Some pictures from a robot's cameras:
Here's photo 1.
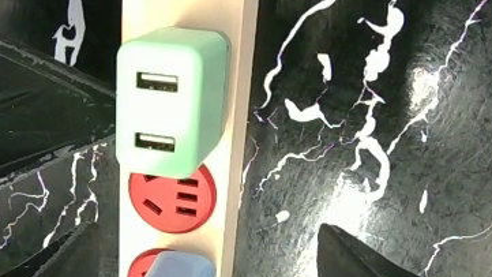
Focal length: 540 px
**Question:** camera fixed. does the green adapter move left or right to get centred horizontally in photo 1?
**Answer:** Right.

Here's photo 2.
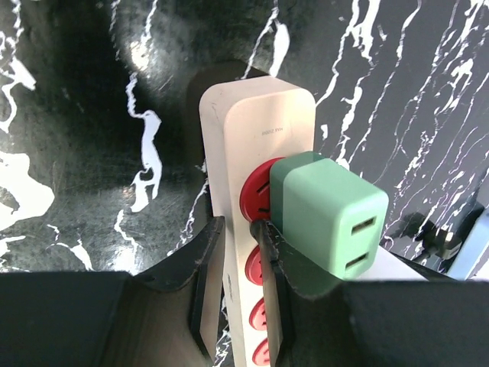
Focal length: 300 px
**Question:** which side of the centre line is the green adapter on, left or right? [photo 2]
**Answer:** Right.

